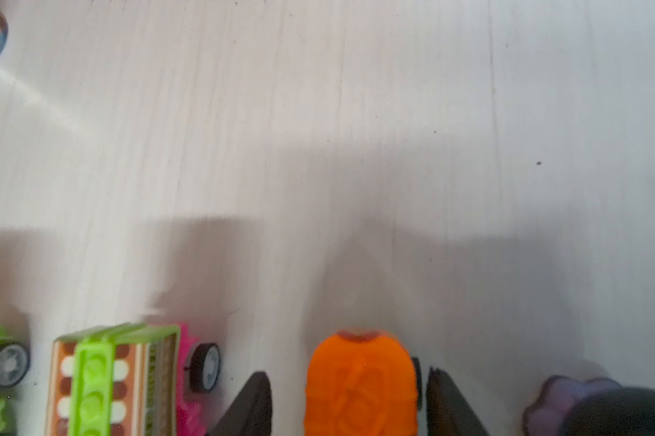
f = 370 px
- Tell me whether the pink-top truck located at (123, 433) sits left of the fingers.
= Yes
